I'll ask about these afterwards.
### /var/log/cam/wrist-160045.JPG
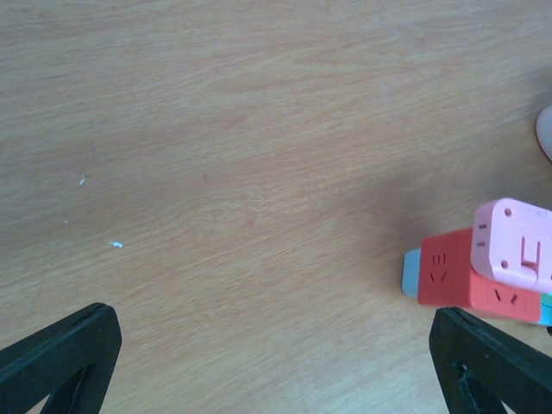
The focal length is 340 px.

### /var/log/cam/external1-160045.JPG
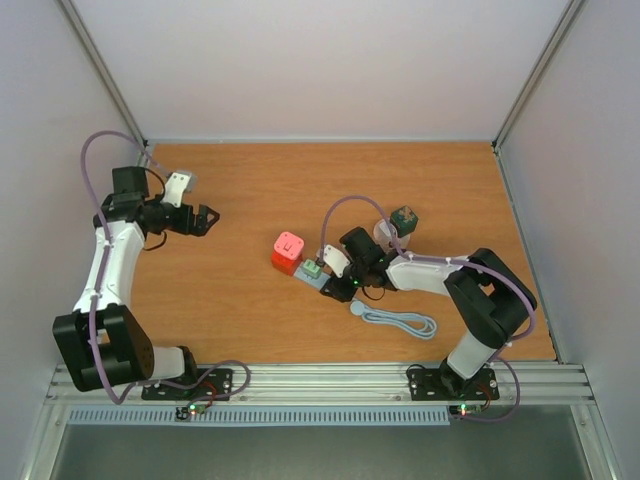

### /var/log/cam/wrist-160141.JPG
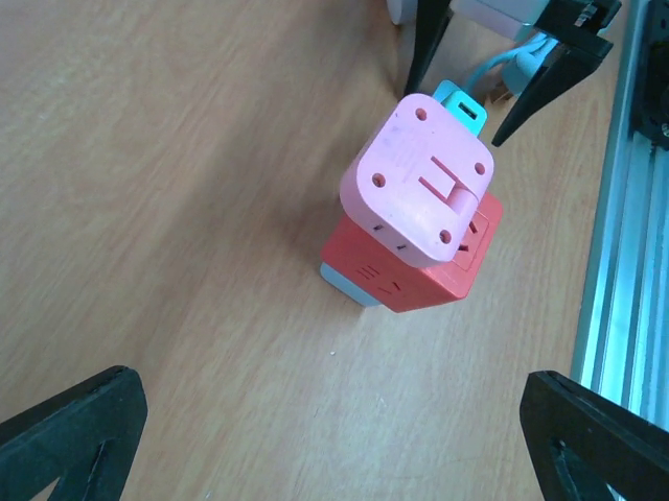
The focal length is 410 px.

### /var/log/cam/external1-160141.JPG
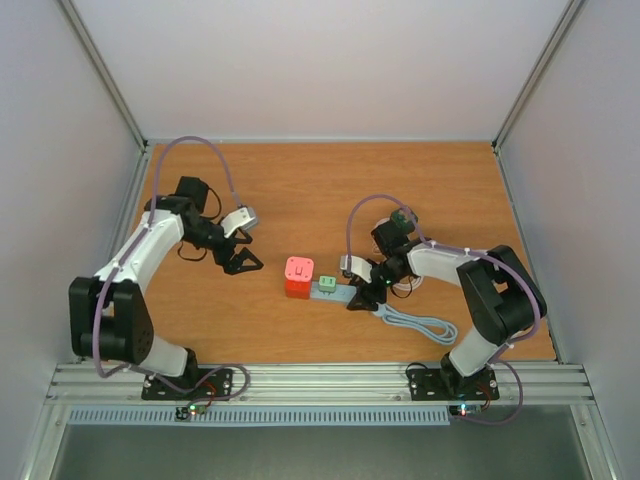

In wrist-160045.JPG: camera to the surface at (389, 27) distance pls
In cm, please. Around 41.5 cm.
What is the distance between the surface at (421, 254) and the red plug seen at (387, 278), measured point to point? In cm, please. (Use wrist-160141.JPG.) Close to 3.9 cm.
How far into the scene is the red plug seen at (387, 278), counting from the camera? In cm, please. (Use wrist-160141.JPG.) The depth is 19.9 cm.
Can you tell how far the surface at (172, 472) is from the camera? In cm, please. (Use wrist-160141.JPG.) Roughly 20.2 cm from the viewpoint.
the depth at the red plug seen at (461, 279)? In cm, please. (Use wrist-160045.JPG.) 23.7 cm.
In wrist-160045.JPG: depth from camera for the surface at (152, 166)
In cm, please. 29.4 cm from the camera.
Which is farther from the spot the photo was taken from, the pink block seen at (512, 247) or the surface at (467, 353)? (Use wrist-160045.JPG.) The more distant is the pink block seen at (512, 247).
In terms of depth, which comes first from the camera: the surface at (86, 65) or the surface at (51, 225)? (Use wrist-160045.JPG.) The surface at (51, 225) is closer to the camera.
